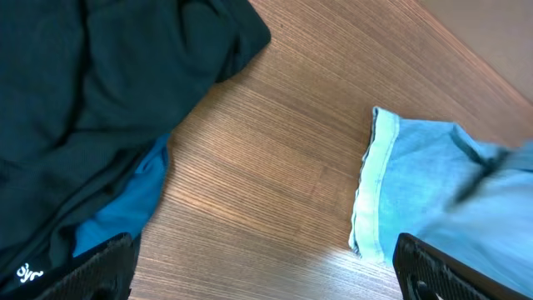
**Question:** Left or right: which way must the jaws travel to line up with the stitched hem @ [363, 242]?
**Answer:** Right.

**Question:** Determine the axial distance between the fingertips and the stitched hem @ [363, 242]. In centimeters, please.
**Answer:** Approximately 17.9cm.

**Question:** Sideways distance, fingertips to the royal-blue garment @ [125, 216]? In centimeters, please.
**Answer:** 11.4cm to the left.

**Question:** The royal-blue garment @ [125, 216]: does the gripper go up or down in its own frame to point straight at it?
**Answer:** Down.

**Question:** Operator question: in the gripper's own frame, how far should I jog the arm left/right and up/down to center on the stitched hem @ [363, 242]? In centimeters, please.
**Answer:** 11.9cm to the right, 17.5cm down.

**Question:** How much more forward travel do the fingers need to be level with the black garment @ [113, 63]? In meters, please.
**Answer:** Approximately 0.119m.

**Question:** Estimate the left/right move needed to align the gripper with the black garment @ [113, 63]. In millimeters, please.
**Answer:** 104mm to the left.

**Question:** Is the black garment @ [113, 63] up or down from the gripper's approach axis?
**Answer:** Up.

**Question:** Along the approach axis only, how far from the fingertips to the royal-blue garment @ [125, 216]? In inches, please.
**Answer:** Approximately 4.0in.

